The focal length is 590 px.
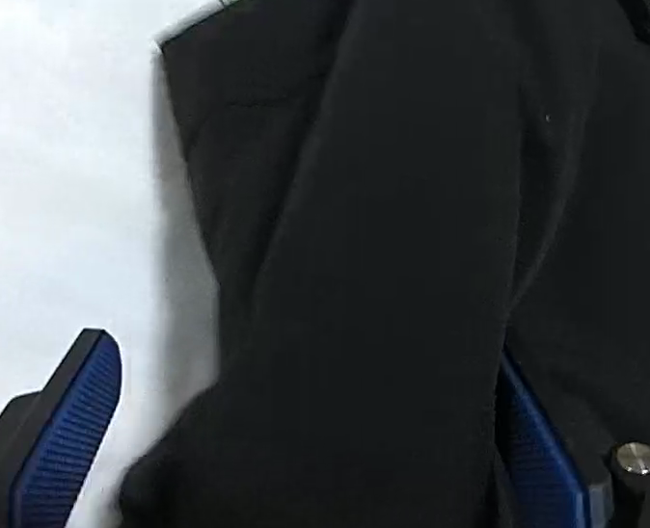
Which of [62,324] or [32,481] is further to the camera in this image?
[62,324]

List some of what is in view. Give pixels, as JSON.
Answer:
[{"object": "black garment", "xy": [639, 211]}]

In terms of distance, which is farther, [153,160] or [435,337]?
[153,160]

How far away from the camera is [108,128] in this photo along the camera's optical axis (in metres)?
0.204

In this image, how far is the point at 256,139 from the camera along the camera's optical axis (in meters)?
0.170

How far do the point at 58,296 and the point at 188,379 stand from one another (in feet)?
0.164

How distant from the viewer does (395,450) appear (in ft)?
0.317

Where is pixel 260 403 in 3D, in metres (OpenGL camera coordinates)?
(-0.011, -0.025, -0.105)

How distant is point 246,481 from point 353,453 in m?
0.019

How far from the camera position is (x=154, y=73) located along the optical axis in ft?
0.719

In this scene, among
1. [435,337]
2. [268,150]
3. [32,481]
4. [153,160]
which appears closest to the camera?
[32,481]

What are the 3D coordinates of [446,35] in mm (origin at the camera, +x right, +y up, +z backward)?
(29, 53, -129)

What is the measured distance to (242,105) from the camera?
17.6 cm

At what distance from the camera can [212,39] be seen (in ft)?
0.618

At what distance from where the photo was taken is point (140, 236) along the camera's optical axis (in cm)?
19.5

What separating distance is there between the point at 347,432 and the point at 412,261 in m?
0.033

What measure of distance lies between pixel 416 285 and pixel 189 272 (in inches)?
4.29

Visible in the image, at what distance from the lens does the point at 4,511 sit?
0.064 m
